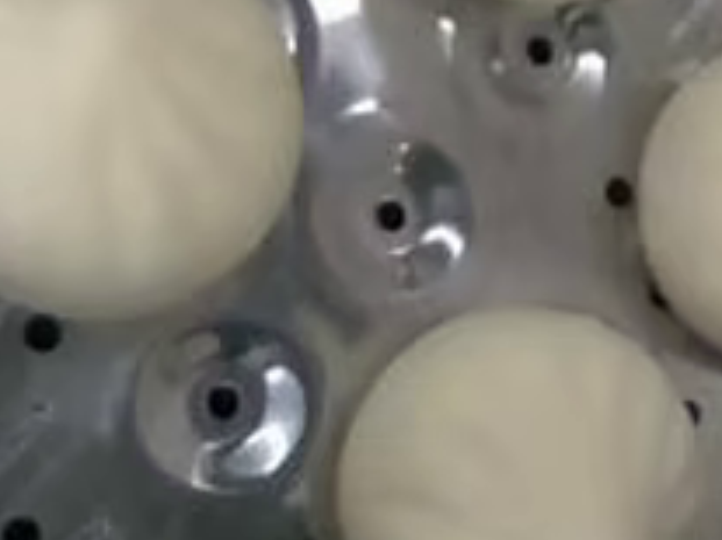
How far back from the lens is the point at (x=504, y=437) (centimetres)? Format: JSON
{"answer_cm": 22.0}
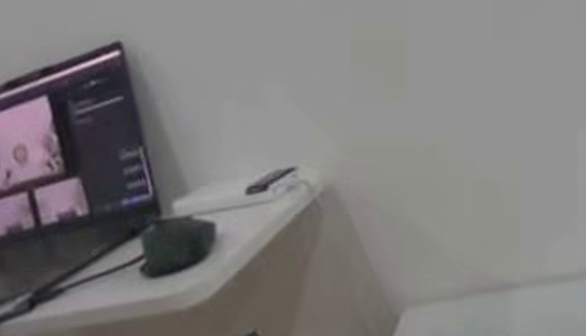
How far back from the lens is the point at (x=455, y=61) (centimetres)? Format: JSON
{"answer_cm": 68.5}
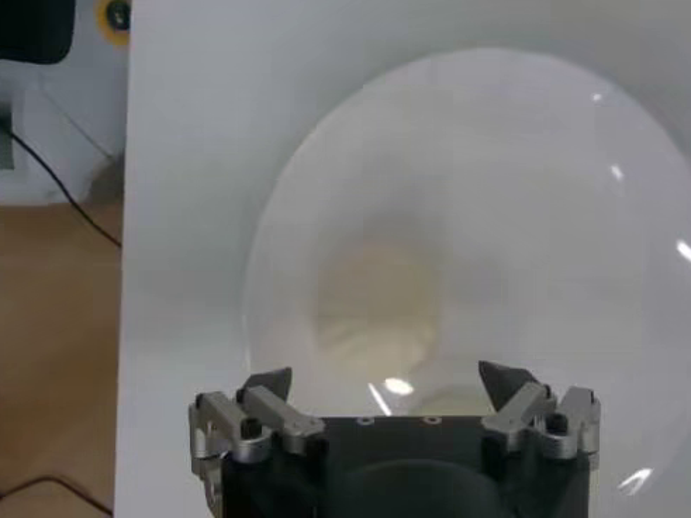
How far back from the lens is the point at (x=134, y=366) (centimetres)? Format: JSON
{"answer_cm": 28.4}
